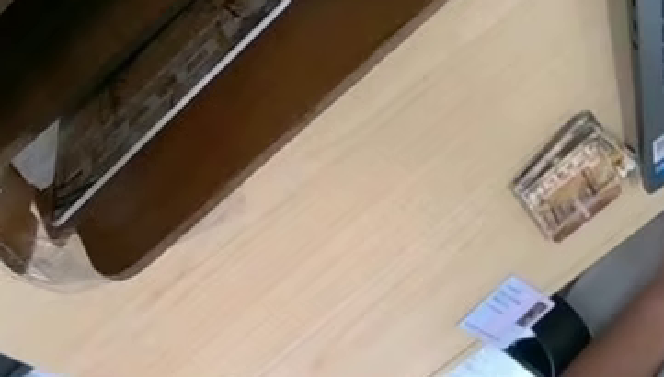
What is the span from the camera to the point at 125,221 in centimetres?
18.5

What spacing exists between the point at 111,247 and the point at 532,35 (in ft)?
0.972

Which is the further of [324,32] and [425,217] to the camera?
[425,217]

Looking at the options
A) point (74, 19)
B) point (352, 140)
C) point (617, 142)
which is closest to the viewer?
point (74, 19)

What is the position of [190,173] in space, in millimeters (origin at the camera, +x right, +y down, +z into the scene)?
(-33, -3, 183)

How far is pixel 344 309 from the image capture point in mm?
507

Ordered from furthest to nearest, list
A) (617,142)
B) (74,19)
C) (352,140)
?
(617,142), (352,140), (74,19)

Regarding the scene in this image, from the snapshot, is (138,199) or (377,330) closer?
(138,199)

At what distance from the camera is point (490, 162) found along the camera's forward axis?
47.9 cm

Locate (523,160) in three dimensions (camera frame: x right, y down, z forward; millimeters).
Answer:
(109, -14, 494)

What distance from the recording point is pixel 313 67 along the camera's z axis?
18.1cm

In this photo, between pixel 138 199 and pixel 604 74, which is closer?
pixel 138 199

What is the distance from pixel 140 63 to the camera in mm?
164

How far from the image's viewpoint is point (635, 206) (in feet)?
1.967

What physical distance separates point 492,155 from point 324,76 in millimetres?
312

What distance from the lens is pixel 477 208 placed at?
50.5 cm

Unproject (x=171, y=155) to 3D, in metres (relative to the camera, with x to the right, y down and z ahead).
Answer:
(-0.038, -0.008, 0.187)

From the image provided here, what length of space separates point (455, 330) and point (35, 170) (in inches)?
17.66

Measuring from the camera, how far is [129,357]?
0.428 metres

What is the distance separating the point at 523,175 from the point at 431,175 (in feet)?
0.240

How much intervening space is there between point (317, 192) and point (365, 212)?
4.3cm

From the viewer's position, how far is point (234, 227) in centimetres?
40.1

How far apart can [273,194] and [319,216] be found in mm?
40
